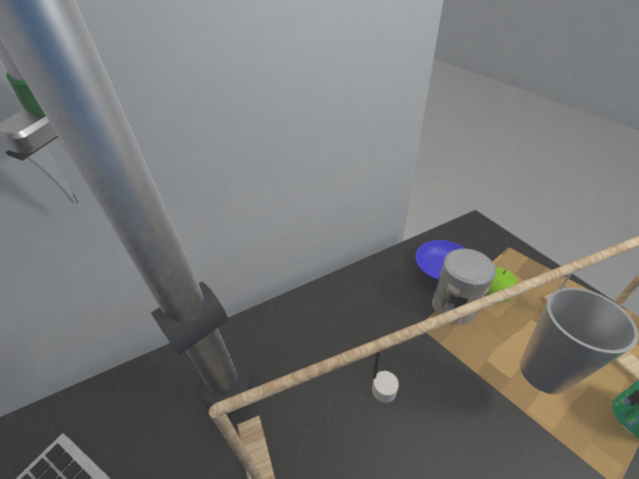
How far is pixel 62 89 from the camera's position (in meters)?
0.188

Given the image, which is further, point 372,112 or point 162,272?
point 372,112

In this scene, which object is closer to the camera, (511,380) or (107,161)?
(107,161)

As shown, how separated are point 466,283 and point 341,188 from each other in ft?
1.443

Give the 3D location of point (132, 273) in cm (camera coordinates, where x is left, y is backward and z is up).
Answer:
(39.2, -70.5, -7.2)

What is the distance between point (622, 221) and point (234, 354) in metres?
2.484

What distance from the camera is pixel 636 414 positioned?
0.411 m

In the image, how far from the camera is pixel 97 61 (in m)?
0.198

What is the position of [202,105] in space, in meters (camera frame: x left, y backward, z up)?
(0.202, -0.579, 0.231)

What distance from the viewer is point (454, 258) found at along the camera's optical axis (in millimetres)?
519

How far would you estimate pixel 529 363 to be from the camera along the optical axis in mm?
384

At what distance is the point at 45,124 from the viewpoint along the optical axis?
403mm

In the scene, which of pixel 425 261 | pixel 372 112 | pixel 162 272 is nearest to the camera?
pixel 162 272

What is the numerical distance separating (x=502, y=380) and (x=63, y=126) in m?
0.575

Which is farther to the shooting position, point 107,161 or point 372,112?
point 372,112

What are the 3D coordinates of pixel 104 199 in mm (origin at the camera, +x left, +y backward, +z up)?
(152, -238, 29)

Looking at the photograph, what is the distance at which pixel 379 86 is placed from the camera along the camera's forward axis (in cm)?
72.9

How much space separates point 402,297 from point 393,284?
0.107 ft

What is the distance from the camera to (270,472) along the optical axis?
15.95 inches

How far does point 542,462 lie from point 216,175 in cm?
67.3

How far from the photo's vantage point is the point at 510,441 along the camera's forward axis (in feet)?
1.409

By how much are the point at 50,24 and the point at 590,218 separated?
260.9 cm

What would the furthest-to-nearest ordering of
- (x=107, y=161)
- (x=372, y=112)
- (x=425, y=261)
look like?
(x=372, y=112) → (x=425, y=261) → (x=107, y=161)
